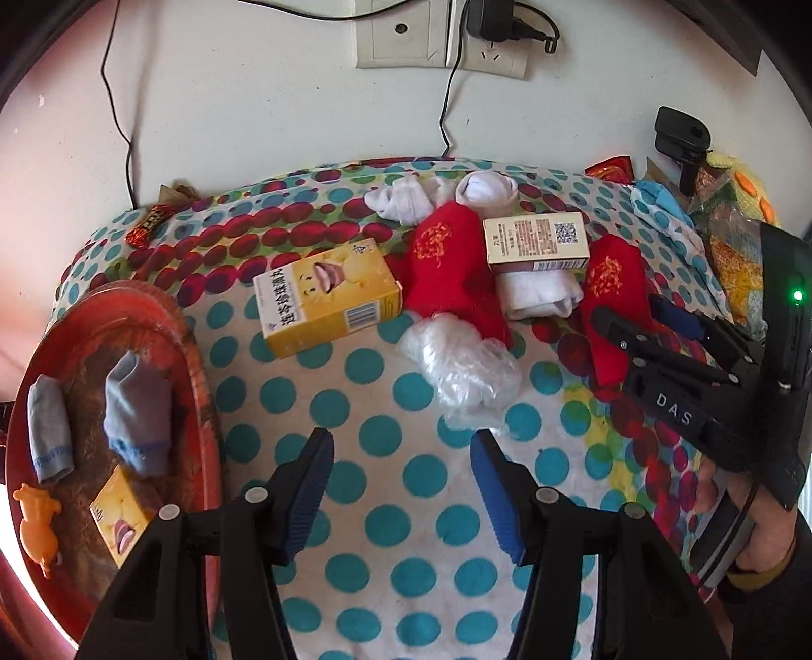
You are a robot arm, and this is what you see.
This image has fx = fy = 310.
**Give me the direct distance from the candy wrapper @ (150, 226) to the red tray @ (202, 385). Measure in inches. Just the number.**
9.9

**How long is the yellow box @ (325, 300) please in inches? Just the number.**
3.4

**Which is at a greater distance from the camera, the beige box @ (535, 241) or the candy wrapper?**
candy wrapper

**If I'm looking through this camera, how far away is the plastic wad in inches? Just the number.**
6.1

